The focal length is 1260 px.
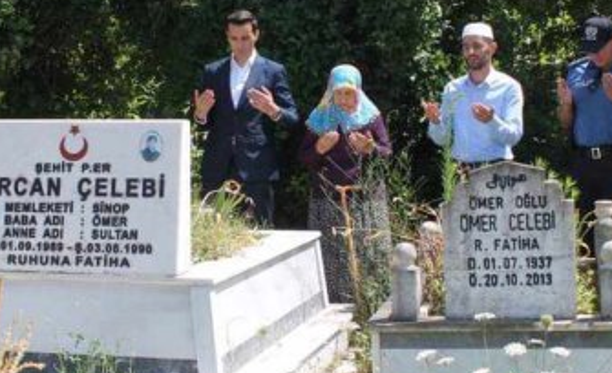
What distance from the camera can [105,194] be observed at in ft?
17.7

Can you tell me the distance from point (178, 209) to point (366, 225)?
7.57ft

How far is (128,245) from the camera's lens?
5.33m

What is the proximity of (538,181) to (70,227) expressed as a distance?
1.99 m

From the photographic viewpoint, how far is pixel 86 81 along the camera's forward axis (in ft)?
35.4

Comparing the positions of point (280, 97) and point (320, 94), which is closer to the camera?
point (280, 97)

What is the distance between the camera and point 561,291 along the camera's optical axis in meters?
5.34

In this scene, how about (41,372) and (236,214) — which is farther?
(236,214)

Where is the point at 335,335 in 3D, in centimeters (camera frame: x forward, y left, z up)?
(669, -15, -78)

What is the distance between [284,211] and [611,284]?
4.72 metres

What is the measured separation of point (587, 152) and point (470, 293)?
2.00 metres

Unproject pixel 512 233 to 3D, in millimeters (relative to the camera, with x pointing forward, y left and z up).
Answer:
(5344, -857, -192)

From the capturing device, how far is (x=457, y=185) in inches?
212

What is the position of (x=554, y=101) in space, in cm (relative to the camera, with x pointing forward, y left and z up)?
(935, -181, 63)

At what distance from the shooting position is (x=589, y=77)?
709 centimetres

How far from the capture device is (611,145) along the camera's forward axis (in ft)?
23.0

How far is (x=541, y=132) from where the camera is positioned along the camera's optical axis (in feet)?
30.3

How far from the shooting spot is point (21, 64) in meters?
10.4

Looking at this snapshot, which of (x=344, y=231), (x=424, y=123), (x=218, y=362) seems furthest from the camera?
(x=424, y=123)

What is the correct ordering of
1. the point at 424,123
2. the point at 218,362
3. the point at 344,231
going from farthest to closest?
the point at 424,123
the point at 344,231
the point at 218,362

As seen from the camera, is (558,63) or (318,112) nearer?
(318,112)

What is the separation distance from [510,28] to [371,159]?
7.66ft

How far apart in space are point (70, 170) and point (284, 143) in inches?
166
